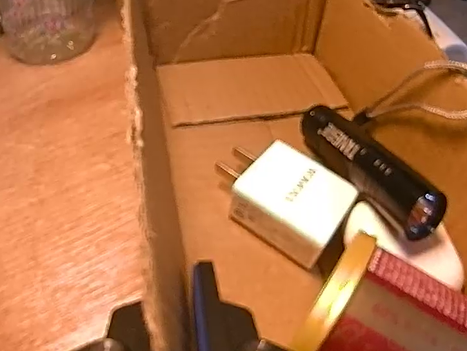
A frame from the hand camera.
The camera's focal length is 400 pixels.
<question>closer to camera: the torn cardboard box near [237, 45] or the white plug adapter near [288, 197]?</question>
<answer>The white plug adapter</answer>
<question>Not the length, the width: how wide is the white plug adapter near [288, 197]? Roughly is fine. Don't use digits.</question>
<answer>Forty-six millimetres</answer>
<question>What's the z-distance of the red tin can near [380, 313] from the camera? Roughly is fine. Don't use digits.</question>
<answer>Eighty-four millimetres</answer>
